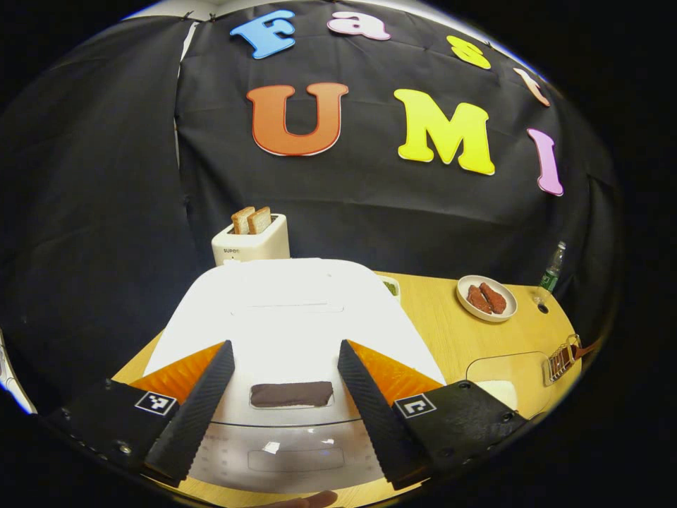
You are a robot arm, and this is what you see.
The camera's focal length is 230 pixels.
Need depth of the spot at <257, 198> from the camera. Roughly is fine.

about 62 cm

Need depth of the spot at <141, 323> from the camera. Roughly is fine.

about 49 cm

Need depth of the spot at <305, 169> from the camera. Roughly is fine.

about 59 cm

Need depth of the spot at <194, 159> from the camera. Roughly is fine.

about 55 cm

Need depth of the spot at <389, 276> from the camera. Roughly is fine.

about 57 cm

